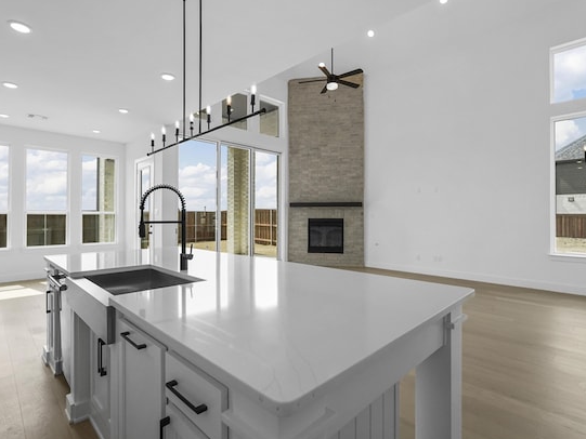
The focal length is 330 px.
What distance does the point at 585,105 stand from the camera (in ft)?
16.7

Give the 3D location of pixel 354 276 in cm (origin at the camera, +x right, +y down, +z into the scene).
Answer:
(32, 29, 170)

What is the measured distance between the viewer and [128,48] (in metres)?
3.12

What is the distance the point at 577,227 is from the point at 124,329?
6464 mm

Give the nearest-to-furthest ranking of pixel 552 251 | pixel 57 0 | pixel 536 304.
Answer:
1. pixel 57 0
2. pixel 536 304
3. pixel 552 251

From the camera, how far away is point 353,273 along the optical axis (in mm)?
1788

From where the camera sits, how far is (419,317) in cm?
106

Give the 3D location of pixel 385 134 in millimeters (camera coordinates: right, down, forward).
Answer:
(2043, -1900, 7377)

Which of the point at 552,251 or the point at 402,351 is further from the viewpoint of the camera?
the point at 552,251

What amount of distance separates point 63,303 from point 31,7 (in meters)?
2.30

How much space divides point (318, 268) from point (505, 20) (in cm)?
619

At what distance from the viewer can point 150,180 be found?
6.04 m

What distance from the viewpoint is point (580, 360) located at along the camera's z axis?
278cm

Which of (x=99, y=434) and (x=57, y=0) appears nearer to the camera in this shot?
(x=99, y=434)

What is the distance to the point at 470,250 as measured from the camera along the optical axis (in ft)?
20.2

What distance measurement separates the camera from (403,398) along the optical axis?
2.21m

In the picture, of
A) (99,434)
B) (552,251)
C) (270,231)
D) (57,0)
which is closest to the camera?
(99,434)

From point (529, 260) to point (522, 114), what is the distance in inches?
96.0

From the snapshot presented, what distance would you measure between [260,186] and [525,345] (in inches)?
220

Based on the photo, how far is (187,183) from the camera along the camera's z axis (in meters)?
6.06

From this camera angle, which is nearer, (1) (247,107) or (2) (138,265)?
(2) (138,265)

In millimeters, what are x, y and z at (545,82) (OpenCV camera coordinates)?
(4062, -2213, 5400)

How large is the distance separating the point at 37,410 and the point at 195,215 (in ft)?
14.5
